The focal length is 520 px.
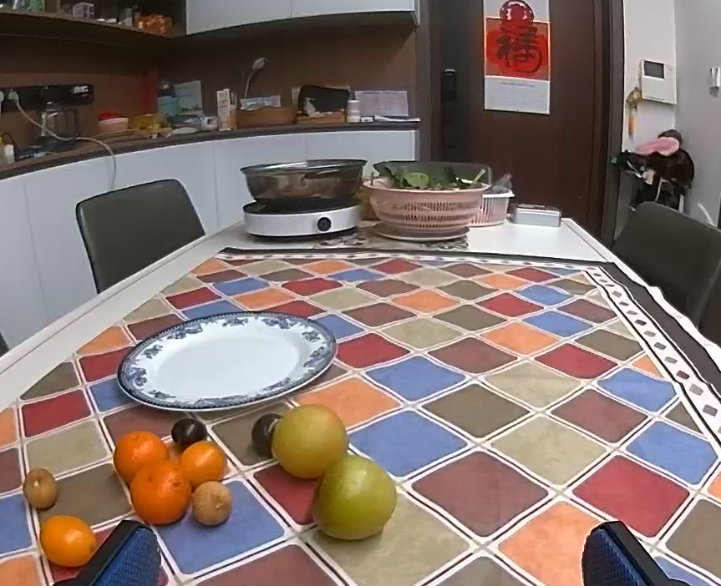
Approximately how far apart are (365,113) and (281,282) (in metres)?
1.758

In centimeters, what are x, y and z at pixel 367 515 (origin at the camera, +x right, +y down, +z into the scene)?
(0.3, 11.7, 25.3)

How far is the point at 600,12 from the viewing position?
83.42 inches

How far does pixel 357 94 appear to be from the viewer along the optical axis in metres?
2.277

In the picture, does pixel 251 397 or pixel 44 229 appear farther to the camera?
pixel 44 229

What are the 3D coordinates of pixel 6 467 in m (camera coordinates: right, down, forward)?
(-0.291, 0.129, 0.329)

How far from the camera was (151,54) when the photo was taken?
2236mm

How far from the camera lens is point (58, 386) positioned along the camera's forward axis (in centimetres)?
45.9

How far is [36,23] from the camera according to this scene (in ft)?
4.324

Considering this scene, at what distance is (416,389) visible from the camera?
0.440m

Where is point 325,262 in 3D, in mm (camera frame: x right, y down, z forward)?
(-58, -51, 859)

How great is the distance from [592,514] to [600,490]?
2.8 cm

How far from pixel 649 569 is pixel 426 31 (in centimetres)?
246.7

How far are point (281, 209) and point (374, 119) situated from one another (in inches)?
54.76

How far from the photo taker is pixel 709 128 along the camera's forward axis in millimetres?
1719

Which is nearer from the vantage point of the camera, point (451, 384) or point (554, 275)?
point (451, 384)

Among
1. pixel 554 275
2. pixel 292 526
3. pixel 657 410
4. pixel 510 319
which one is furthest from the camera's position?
pixel 554 275

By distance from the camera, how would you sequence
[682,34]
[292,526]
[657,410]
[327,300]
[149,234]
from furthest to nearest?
[682,34], [149,234], [327,300], [657,410], [292,526]

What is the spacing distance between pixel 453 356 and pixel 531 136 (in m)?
2.232

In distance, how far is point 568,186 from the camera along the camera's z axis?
2.448 meters

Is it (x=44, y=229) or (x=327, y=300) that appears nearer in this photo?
(x=327, y=300)

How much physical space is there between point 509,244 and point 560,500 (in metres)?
0.749

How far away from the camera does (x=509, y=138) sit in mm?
2436
